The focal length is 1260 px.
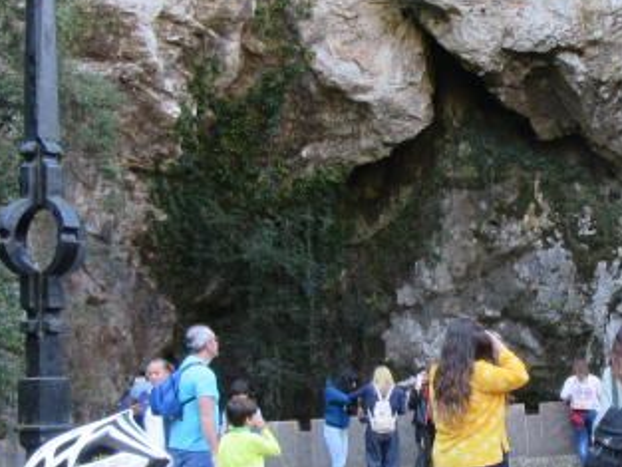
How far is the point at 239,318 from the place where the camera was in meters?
33.6

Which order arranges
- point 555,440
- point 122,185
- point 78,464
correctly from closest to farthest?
point 78,464 → point 555,440 → point 122,185

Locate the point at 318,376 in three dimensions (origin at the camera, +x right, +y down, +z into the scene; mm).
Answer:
(256, 3737, 33071)

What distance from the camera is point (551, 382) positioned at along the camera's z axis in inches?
1369

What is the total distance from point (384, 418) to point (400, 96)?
2001 cm

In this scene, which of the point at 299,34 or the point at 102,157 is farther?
the point at 299,34

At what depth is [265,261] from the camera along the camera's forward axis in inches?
1280

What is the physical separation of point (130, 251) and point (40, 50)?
2761 cm

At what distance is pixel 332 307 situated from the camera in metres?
34.1

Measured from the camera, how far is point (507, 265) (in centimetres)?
3543

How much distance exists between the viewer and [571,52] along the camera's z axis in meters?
32.9

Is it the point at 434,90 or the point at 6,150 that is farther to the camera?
the point at 434,90

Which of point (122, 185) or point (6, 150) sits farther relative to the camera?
point (122, 185)

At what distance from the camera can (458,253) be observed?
35.8 meters

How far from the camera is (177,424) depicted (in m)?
9.46

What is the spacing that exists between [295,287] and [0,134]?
10.6m

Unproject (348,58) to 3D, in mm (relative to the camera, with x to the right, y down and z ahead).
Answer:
(1049, -4557, 33303)

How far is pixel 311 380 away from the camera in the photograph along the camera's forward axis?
108 feet

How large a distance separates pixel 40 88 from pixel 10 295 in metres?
18.5

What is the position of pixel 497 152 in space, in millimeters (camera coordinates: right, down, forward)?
(5412, -2364, 36121)

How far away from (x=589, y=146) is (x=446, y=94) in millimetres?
4460

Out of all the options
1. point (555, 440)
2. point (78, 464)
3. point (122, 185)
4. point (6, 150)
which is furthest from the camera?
point (122, 185)

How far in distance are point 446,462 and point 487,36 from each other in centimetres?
2727
